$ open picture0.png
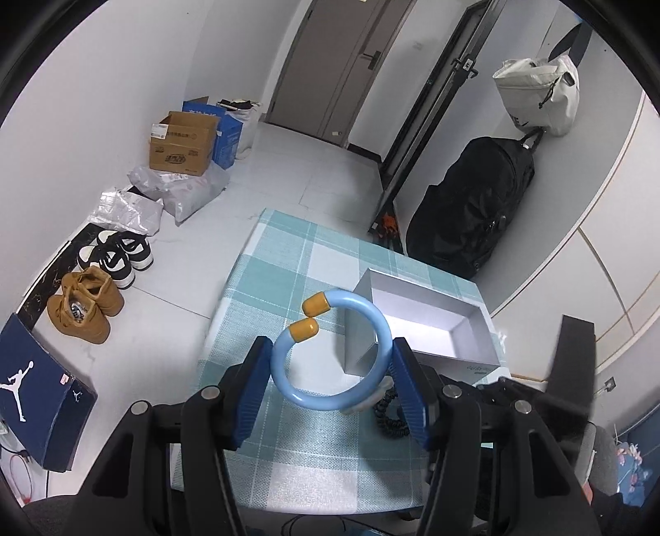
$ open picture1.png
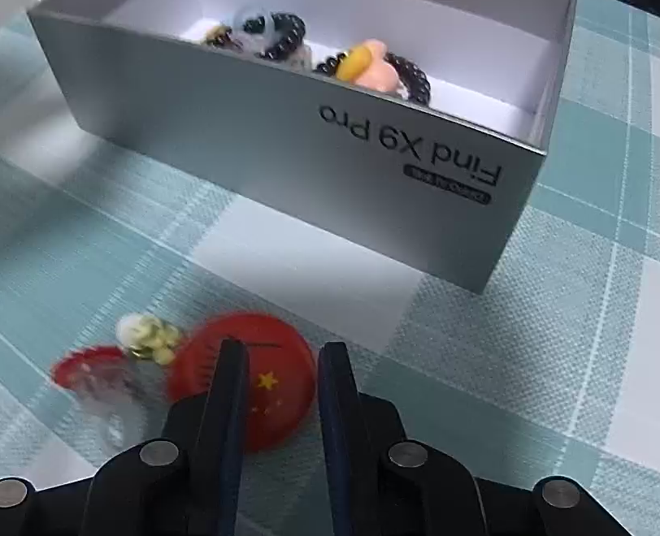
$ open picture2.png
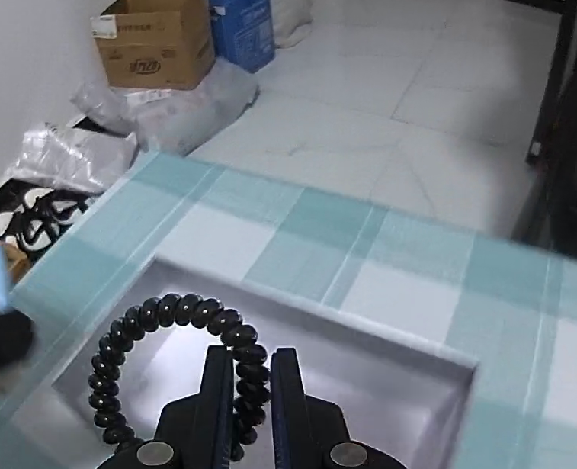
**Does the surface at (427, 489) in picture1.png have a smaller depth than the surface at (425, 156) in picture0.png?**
Yep

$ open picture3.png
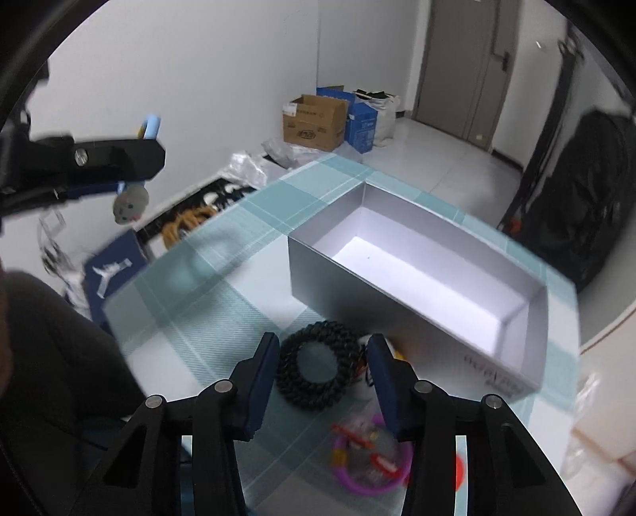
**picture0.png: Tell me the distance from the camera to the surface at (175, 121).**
Approx. 78.5 centimetres

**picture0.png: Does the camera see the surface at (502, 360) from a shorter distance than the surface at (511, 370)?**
Yep

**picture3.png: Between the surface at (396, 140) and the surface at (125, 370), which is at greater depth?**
The surface at (396, 140)

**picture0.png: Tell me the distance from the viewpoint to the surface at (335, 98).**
Approx. 194.1 centimetres

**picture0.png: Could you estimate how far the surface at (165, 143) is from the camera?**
Approx. 74.0 centimetres

